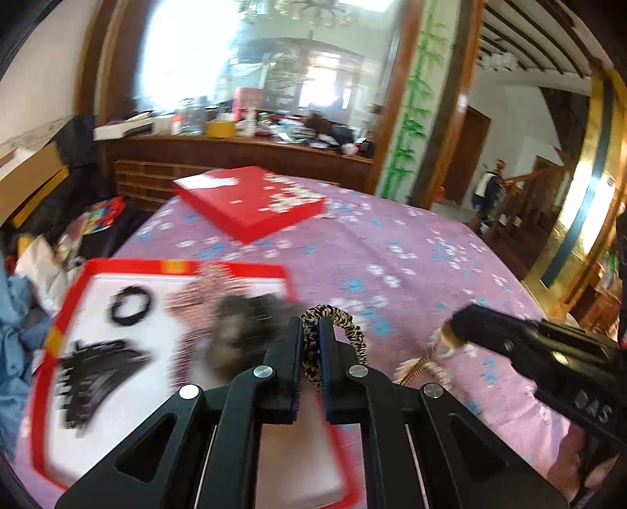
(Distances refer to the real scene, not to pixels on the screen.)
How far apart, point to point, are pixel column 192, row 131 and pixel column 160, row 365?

807 mm

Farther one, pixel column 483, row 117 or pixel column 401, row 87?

pixel column 483, row 117

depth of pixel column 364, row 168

797 mm

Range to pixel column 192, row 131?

684 mm

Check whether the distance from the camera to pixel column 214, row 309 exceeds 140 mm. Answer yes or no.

yes

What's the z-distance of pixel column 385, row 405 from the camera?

62 mm

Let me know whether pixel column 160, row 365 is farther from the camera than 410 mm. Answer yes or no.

no

